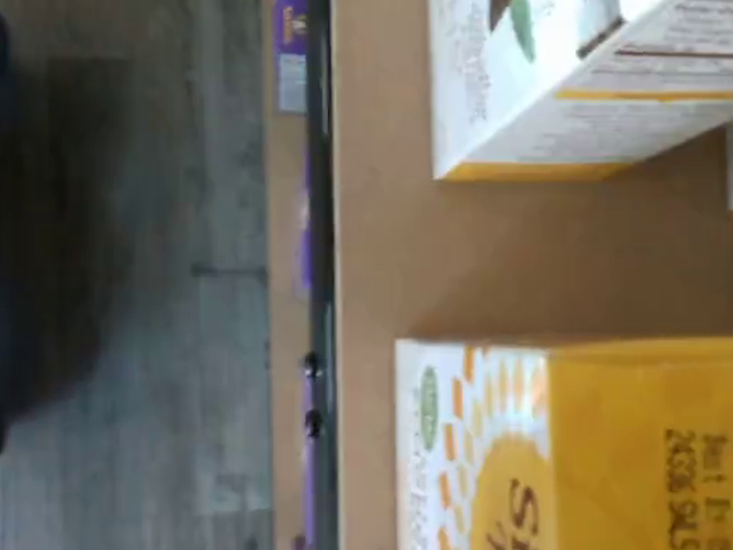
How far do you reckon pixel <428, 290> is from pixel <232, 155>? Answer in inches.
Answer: 30.7 in.
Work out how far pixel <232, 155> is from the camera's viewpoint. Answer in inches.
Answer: 39.2 in.
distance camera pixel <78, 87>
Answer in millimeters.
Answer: 975 mm.
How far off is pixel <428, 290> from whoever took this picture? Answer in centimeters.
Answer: 25.1 cm.
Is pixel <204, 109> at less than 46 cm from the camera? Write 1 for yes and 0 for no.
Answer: 0
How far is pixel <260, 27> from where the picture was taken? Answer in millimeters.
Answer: 1014 mm.
